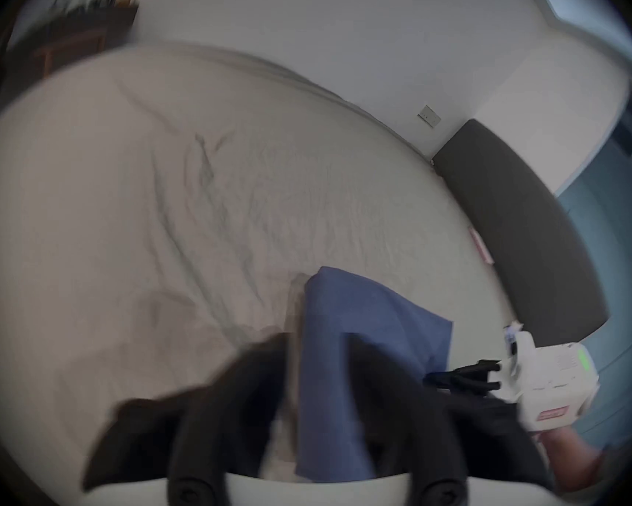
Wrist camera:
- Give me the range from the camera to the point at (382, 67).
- 0.838m, roughly.
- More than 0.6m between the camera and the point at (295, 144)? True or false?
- False
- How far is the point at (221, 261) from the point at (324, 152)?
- It's about 0.340m.
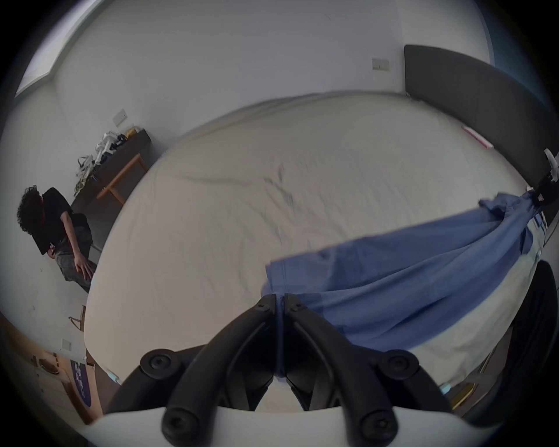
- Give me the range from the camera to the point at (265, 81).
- 0.883m, roughly.
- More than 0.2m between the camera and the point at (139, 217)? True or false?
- True
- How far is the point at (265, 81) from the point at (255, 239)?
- It's about 1.199m.
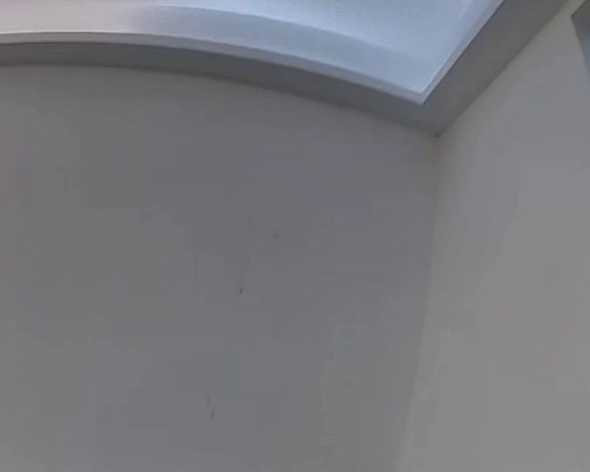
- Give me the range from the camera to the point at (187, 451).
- 1.186m, roughly.
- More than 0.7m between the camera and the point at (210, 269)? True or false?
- True
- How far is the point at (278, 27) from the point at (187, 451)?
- It's about 1.672m.
